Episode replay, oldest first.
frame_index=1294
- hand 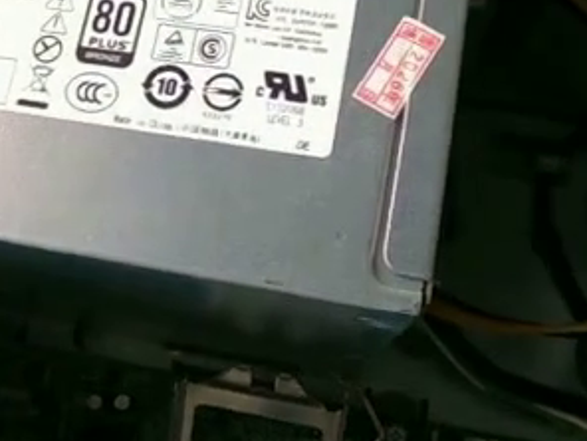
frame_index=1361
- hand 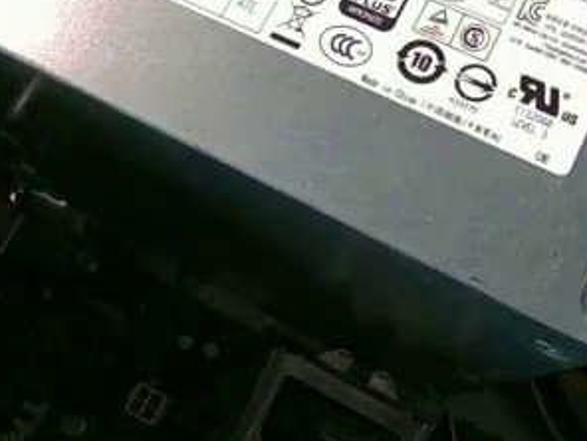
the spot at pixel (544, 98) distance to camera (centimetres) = 11
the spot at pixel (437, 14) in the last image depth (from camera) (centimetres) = 12
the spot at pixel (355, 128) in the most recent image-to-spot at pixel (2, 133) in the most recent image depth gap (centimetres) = 8
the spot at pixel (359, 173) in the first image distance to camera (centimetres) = 11
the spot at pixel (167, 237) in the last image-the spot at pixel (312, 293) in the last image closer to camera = spot at pixel (312, 293) in the last image
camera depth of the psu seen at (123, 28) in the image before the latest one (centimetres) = 12
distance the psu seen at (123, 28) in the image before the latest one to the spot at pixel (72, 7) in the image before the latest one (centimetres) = 1
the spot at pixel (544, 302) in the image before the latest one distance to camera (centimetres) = 26
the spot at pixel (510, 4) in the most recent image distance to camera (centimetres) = 12
